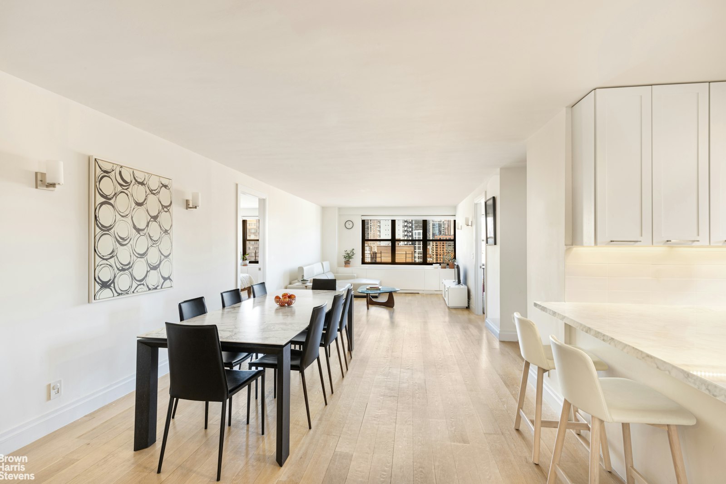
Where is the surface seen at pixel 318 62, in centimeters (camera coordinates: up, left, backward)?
(103, 26, -201)

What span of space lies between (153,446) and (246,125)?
98.5 inches

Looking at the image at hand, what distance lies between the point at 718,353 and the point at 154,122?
3.85 m

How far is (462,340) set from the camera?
4.85m

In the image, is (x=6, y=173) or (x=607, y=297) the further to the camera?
(x=607, y=297)

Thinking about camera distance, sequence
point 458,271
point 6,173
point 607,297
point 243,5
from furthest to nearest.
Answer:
point 458,271
point 607,297
point 6,173
point 243,5

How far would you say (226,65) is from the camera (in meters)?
2.03

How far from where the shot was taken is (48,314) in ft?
8.02

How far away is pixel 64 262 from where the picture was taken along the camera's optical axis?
2.54 metres

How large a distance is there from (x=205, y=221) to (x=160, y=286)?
105 centimetres

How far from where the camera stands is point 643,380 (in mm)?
1814

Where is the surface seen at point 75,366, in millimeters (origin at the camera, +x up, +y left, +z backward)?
(-933, 2155, -2623)

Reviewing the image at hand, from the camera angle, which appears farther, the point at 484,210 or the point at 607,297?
the point at 484,210

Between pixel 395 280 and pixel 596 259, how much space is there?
22.7 ft

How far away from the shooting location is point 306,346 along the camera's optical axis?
8.31ft

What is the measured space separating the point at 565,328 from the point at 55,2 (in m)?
3.51

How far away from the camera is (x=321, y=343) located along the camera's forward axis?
317 centimetres

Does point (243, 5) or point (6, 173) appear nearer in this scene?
point (243, 5)

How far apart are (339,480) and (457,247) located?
7.89m

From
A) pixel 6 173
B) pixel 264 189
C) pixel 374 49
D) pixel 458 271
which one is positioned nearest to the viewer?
pixel 374 49

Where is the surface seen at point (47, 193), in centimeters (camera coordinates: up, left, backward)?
(34, 220, -245)

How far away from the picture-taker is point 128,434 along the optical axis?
7.96 ft

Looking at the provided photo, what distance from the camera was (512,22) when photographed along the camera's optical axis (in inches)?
64.3
